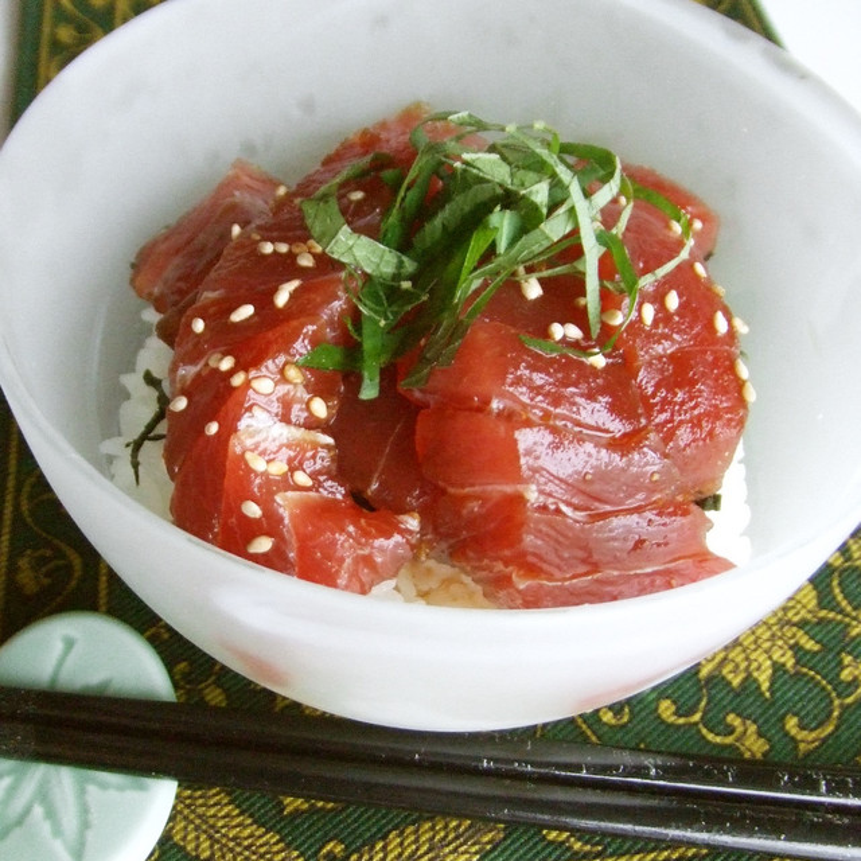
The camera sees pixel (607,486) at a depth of 19.8 centimeters.
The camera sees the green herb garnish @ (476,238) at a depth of 19.7 centimeters.
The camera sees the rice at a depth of 21.9 centimeters.
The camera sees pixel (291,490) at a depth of 19.9 centimeters.
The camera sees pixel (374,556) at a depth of 19.9 centimeters.
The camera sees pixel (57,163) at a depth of 22.3 centimeters.
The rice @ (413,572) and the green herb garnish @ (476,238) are 5.4 centimeters apart.
